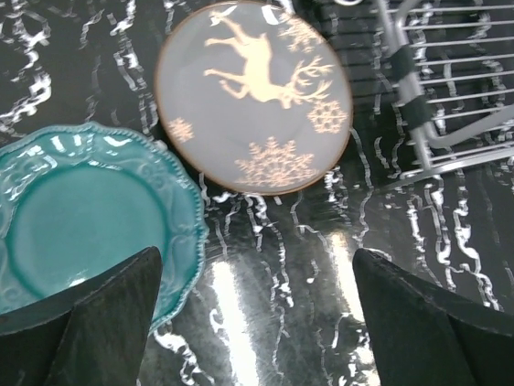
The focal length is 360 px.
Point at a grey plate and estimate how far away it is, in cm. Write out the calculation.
Location: (254, 92)
Edges: (181, 25), (326, 170)
Span in the image = √((326 − 181)² + (170 − 25)²) = 205 px
Physical span ≈ 20.9 cm
Depth = focal length × physical span ÷ span in the image = 360 × 20.9 ÷ 205 = 36.7 cm
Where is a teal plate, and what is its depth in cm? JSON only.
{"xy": [71, 198], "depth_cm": 32.6}
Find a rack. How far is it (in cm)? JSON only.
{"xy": [476, 95], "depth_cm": 50.6}
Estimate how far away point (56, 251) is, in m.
0.317
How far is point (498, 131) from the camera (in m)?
0.512
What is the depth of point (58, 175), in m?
0.323
